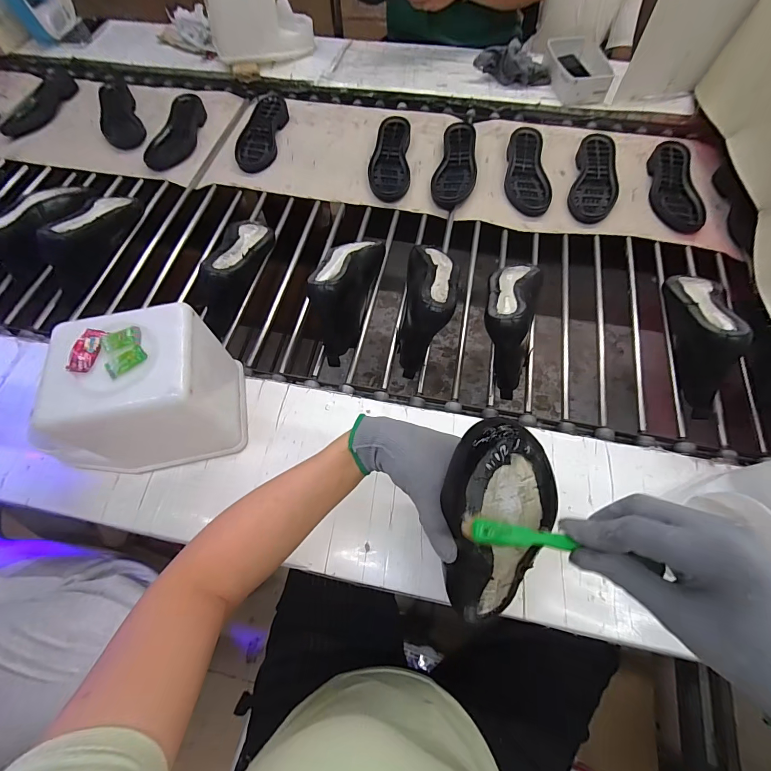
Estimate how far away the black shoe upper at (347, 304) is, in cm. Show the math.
Edge pixels: (368, 241), (330, 366)
Real size ≈ 21.7 cm
Size in pixels = √((368 - 330)² + (366 - 241)²) = 131 px
Focal length ≈ 370 px
Depth = focal length × real size / size in pixels = 370 × 21.7 / 131 = 61.3 cm
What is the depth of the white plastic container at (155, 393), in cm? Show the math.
Edge pixels: (37, 388), (245, 387)
Real size ≈ 25.0 cm
Size in pixels = √((245 - 37)² + (388 - 387)²) = 208 px
Depth = focal length × real size / size in pixels = 370 × 25.0 / 208 = 44.5 cm
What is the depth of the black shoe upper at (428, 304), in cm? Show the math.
Edge pixels: (430, 247), (414, 378)
Real size ≈ 21.5 cm
Size in pixels = √((430 - 414)² + (378 - 247)²) = 132 px
Depth = focal length × real size / size in pixels = 370 × 21.5 / 132 = 60.3 cm
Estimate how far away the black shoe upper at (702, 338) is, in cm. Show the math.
Edge pixels: (683, 275), (706, 418)
Real size ≈ 22.0 cm
Size in pixels = √((706 - 683)² + (418 - 275)²) = 145 px
Depth = focal length × real size / size in pixels = 370 × 22.0 / 145 = 56.1 cm
